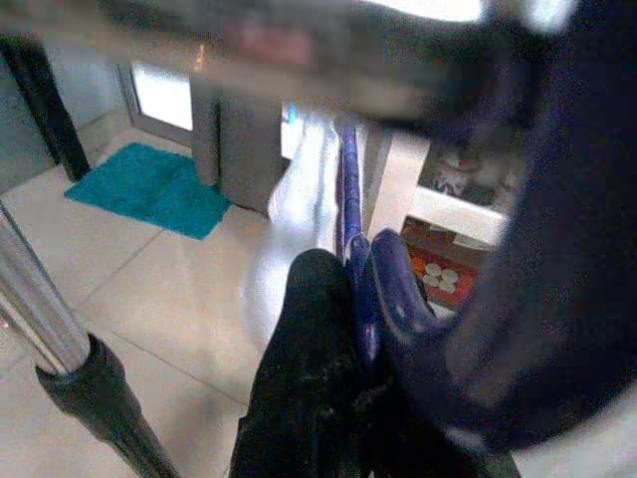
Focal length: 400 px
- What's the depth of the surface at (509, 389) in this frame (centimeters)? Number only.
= 6.0
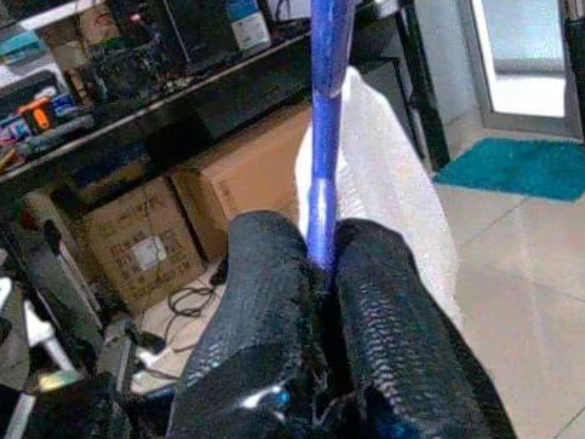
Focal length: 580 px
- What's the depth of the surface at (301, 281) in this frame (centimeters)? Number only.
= 7.6
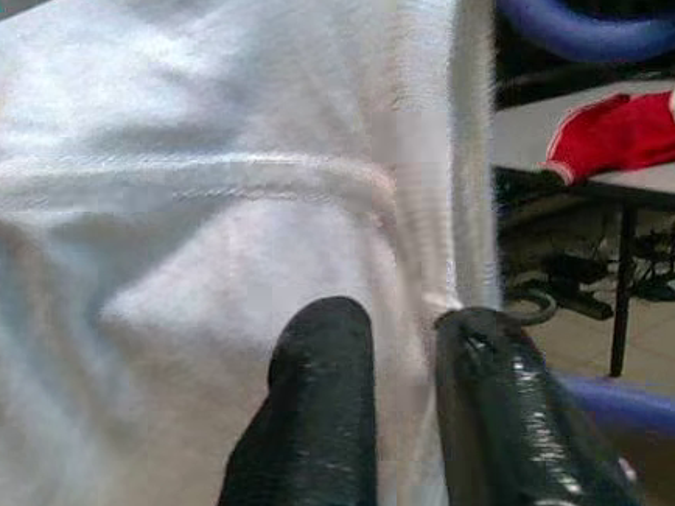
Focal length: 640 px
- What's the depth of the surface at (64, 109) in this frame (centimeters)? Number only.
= 12.9
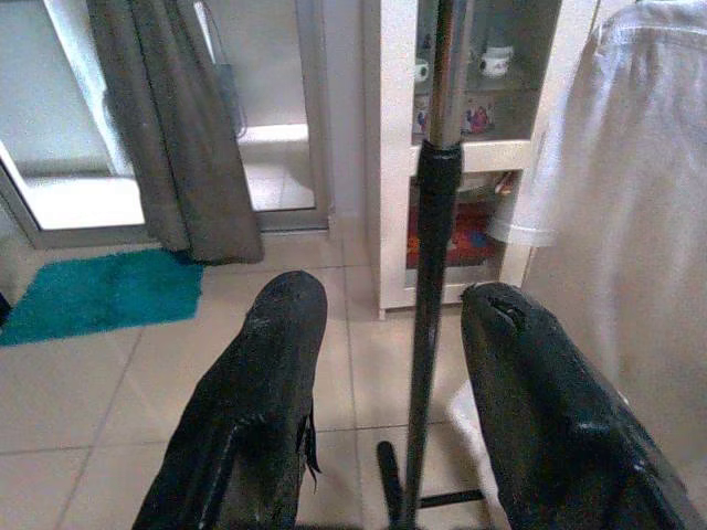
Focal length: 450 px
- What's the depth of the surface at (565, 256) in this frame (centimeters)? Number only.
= 52.6
